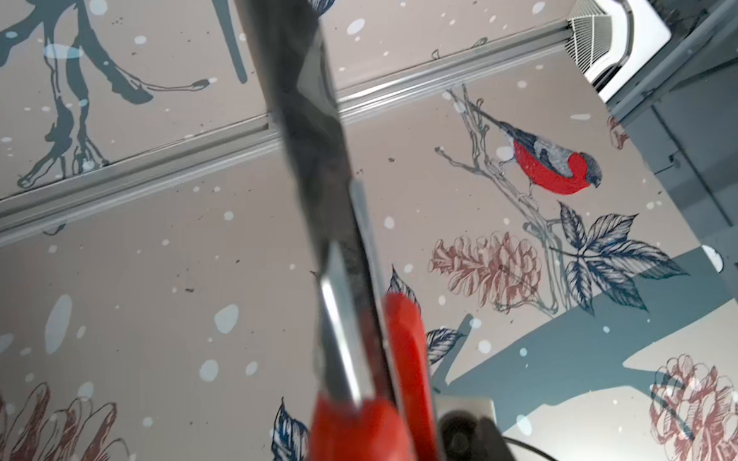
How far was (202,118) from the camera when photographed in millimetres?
604

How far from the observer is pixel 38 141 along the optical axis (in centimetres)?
52.9

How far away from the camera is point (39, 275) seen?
0.600 meters

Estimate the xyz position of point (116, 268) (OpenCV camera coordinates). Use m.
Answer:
(-0.333, 0.044, 0.607)

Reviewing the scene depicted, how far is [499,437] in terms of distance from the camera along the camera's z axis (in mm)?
87

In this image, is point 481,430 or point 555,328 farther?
point 555,328

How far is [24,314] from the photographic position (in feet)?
1.926

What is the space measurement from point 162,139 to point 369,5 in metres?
0.333

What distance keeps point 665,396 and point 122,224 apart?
2.602 ft

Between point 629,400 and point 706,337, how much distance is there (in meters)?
0.161

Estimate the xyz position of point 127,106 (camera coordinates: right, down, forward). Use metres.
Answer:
(-0.290, -0.143, 0.534)

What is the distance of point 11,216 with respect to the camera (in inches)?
23.46

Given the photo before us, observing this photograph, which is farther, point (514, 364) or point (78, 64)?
point (514, 364)

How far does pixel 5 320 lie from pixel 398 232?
0.510 metres

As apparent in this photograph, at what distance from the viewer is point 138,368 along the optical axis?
1.886 feet

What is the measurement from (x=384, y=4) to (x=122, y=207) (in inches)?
17.63

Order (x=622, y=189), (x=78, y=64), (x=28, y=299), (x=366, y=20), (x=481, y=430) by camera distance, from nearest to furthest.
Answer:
(x=481, y=430) → (x=78, y=64) → (x=366, y=20) → (x=28, y=299) → (x=622, y=189)

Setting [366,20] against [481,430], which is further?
[366,20]

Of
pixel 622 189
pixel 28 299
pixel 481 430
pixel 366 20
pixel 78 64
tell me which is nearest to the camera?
pixel 481 430

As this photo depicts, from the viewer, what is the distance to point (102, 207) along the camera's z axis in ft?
2.057

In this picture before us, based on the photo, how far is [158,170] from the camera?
0.631 metres

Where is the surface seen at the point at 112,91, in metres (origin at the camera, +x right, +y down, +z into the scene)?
(-0.292, -0.151, 0.505)

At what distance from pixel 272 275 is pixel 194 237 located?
0.121m
